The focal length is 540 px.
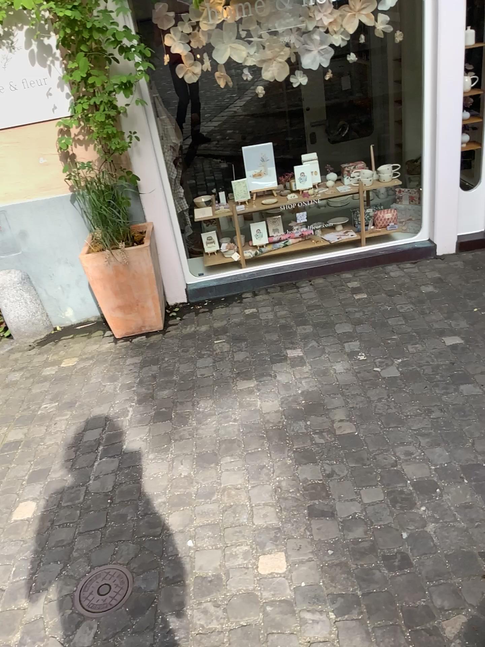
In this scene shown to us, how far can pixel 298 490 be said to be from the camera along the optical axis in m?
2.03

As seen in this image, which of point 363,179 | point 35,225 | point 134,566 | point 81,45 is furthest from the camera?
point 363,179

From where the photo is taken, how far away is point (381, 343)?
2961 mm

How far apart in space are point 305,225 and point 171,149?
1.39 metres

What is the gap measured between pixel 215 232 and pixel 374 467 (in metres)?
2.56

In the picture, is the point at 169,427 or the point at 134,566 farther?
the point at 169,427

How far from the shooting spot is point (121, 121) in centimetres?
326

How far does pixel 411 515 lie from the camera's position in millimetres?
1875

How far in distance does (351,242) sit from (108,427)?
234cm

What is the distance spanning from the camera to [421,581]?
165 cm

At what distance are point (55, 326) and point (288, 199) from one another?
191 cm

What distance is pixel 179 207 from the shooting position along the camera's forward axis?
458 cm

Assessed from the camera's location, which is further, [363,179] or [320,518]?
[363,179]

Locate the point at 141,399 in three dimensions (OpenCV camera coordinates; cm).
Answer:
(-52, 43, 279)

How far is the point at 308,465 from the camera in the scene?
2.16 m

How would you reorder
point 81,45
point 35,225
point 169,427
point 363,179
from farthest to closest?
point 363,179 > point 35,225 > point 81,45 > point 169,427

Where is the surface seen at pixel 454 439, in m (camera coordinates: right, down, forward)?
(0.87, 0.50, 2.19)

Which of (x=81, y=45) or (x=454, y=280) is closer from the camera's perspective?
(x=81, y=45)

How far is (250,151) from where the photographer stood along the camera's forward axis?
4.00m

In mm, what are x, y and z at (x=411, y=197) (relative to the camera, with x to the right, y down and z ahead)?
(1397, -978, 4402)

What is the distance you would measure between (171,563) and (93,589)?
10.2 inches

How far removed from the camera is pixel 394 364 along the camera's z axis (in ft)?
9.07

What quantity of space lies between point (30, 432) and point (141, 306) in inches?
40.9
